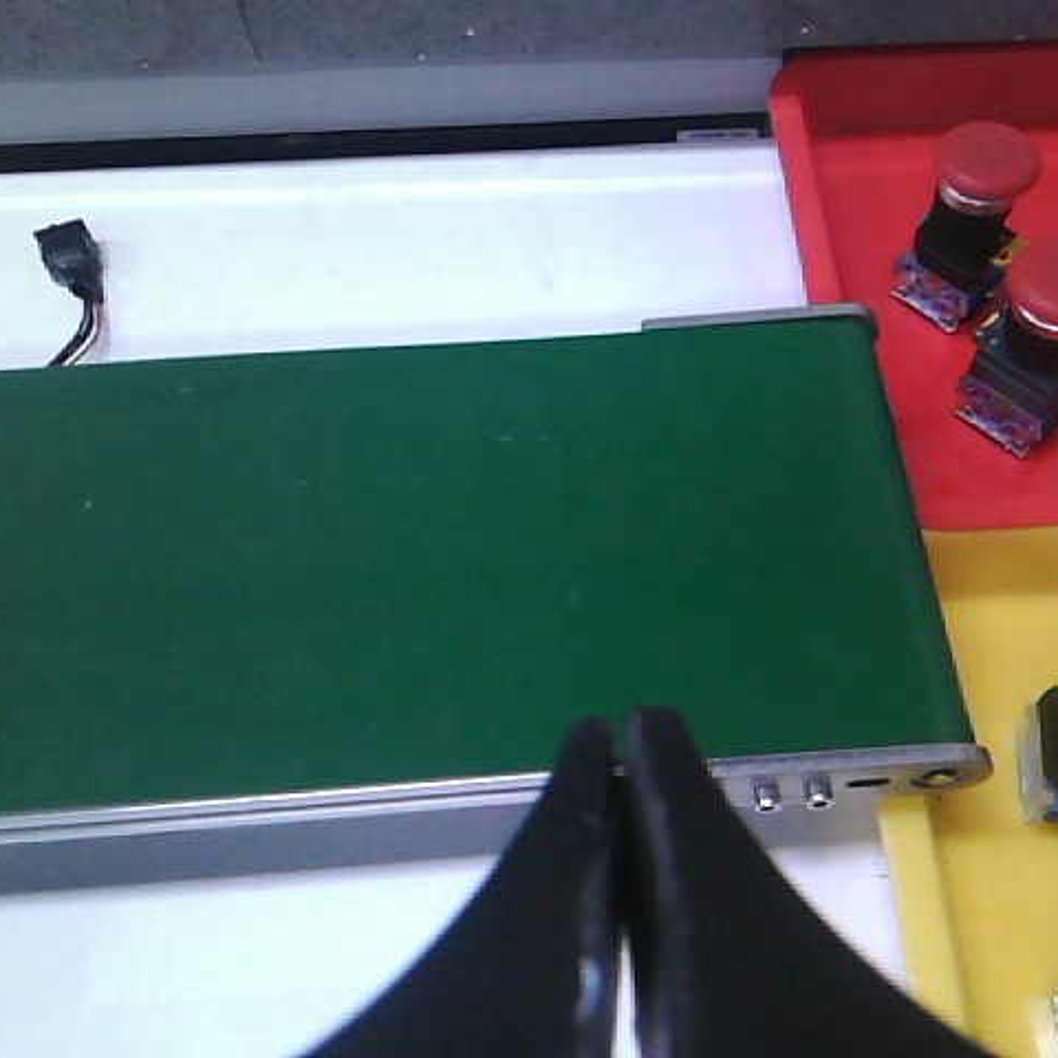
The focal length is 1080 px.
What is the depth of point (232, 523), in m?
0.33
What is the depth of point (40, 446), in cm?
34.0
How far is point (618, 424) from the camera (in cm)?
34.2
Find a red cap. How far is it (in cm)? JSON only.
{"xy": [988, 159], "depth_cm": 39.0}
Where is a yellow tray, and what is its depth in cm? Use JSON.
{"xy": [1012, 904], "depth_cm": 32.6}
